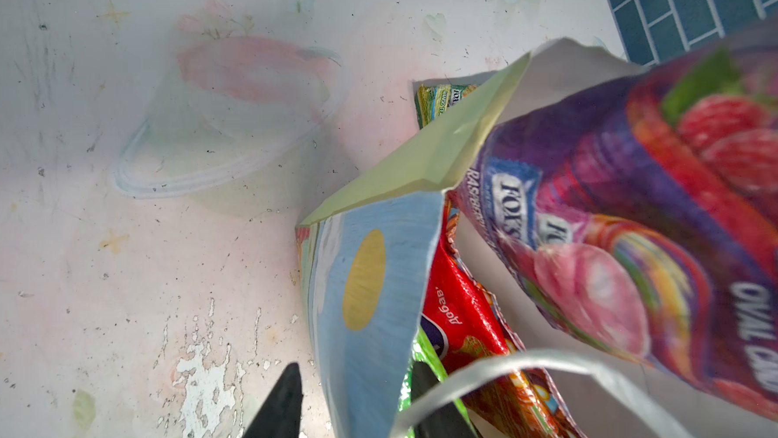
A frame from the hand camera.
In the end effector frame, the vertical misalignment between the approach axis and the green packet located at x=433, y=98 is 1.2in up.
Judging by eye, the green packet located at x=433, y=98 is 14.2in from the camera.
To line the gripper up with the green packet located at x=433, y=98, it needs to move 3.8in to the right.
